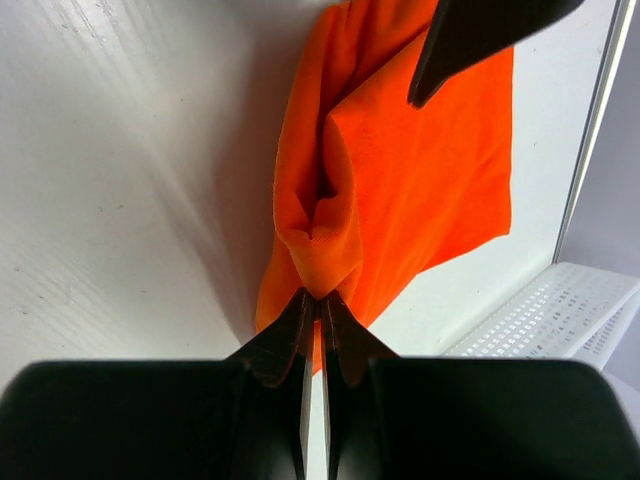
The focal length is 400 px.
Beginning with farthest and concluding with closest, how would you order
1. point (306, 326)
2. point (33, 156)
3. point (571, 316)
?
point (571, 316) > point (33, 156) > point (306, 326)

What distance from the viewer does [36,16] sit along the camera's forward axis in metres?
0.14

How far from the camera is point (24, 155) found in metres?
0.15

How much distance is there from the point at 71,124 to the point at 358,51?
0.14 metres

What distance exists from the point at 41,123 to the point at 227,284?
127 millimetres

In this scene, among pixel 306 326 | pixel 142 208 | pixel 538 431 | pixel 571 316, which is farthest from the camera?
pixel 571 316

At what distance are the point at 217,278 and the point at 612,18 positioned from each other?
0.41 metres

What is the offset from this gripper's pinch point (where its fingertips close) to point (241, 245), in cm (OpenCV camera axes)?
(-4.4, -1.7, 8.5)

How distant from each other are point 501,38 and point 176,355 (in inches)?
9.22

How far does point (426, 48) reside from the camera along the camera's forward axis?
0.10 m

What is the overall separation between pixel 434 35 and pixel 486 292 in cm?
44.2

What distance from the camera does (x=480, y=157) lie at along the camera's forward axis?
0.843ft

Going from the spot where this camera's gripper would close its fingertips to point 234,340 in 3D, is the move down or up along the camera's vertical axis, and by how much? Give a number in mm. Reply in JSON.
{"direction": "down", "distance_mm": 48}

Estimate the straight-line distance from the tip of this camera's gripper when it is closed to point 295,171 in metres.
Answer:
0.05

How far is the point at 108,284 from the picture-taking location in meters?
0.20

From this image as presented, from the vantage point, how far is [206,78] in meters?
0.18

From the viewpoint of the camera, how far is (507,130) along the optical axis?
0.833ft

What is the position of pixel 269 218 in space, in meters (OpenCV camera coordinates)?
(-0.028, -0.012, 0.235)

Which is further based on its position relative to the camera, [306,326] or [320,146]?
[320,146]

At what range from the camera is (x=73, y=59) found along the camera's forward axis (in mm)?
146

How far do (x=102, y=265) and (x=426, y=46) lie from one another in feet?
0.56

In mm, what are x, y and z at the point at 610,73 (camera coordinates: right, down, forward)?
(303, -170, 402)

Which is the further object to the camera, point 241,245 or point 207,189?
point 241,245

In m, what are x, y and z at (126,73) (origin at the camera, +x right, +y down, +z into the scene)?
(-0.077, -0.067, 0.158)

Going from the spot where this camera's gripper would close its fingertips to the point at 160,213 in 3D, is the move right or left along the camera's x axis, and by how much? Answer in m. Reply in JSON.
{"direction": "left", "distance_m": 0.077}

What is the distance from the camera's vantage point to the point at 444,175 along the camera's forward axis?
25.0 centimetres
